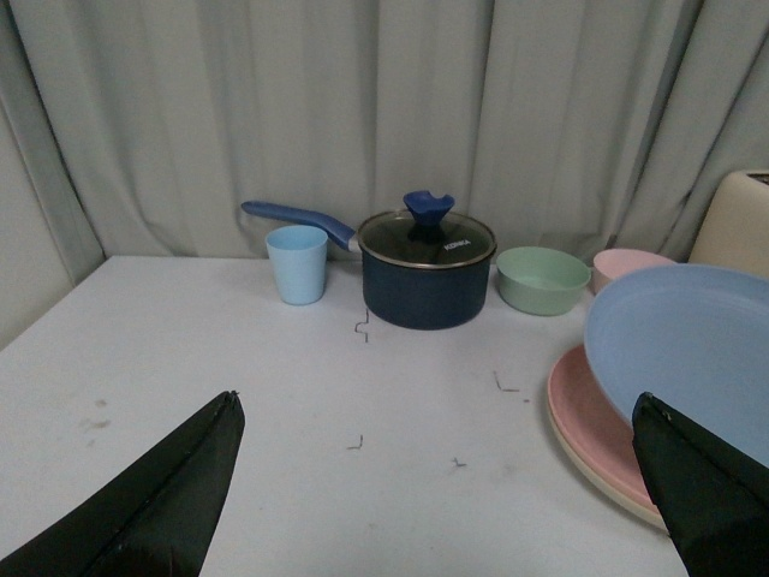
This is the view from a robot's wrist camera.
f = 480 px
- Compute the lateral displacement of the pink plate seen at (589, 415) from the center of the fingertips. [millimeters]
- Estimate: 178 millimeters to the right.
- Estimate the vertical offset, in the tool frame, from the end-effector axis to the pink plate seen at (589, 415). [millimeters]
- Shift 243 millimeters down.
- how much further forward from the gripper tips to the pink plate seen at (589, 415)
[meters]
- 0.244 meters along the approach axis.
